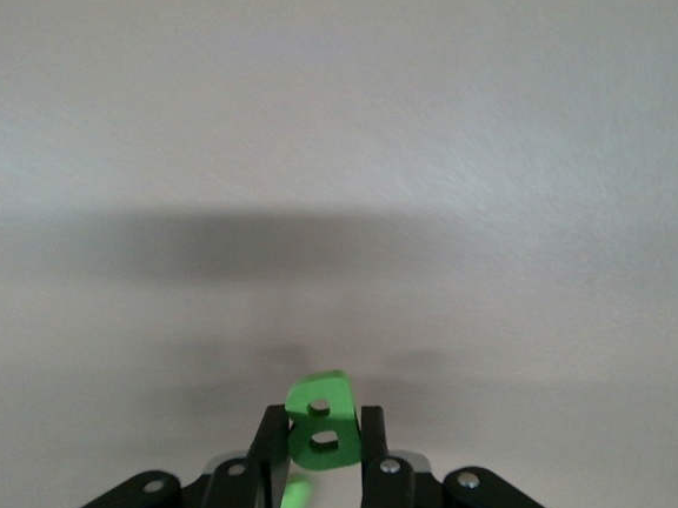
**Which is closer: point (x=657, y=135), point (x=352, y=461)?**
Point (x=352, y=461)

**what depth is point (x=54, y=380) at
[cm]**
20.3 centimeters

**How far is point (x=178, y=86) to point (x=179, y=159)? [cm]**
2.9 centimeters

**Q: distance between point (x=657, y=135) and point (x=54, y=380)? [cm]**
27.4 centimeters

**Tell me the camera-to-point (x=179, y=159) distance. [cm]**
19.0 centimeters

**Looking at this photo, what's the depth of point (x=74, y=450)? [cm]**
20.5 centimeters

